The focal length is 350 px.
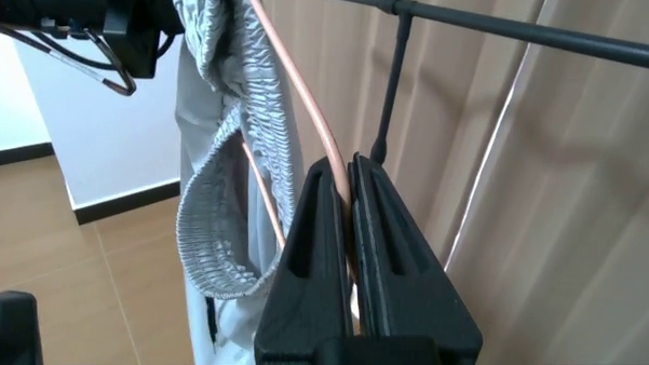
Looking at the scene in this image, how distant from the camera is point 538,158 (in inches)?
24.84

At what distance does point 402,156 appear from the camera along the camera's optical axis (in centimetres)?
85.6

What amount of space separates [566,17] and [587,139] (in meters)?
0.195

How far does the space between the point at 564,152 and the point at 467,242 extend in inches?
11.61

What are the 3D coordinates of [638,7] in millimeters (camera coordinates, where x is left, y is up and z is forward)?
(-424, 237, 474)

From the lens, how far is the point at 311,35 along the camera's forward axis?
0.951 m

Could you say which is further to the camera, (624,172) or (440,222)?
(440,222)

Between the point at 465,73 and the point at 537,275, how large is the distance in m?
0.430

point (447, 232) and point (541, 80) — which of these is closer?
point (541, 80)

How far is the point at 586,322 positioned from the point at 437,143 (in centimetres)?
44.6

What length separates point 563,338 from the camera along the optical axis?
71.2 cm

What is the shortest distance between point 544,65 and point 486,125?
143mm

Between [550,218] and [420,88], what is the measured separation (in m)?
0.357

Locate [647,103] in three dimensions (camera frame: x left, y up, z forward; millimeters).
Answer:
(-458, 113, 498)

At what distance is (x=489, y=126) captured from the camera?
0.676 m

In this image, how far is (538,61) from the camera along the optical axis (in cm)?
57.6

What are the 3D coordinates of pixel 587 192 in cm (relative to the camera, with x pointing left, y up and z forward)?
(-44.8, -1.7, 59.4)

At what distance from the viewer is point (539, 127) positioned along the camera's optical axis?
61.2 centimetres

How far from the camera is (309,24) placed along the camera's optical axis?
0.943 m

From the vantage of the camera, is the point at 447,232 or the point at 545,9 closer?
the point at 545,9

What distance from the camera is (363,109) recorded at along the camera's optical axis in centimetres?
90.9
